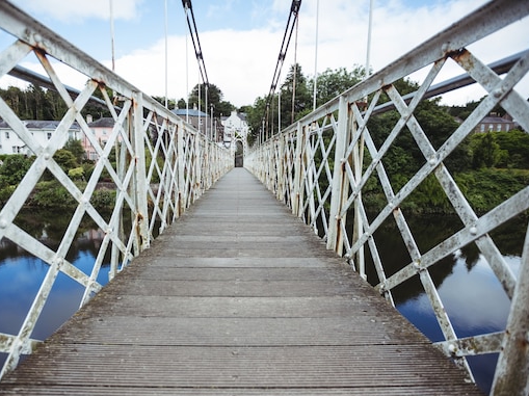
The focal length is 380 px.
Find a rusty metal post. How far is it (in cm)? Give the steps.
Location: (141, 175)
Edge pixels: (139, 91), (143, 247)
Size in pixels = sqrt((143 - 139)^2 + (247 - 91)^2) = 156 px
Real size: about 115.5 cm
Distance = focal length * real size / size in pixels = 380 * 115.5 / 156 = 281.3 cm
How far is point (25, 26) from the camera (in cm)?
210.2
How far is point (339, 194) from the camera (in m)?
2.764
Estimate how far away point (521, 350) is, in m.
1.940
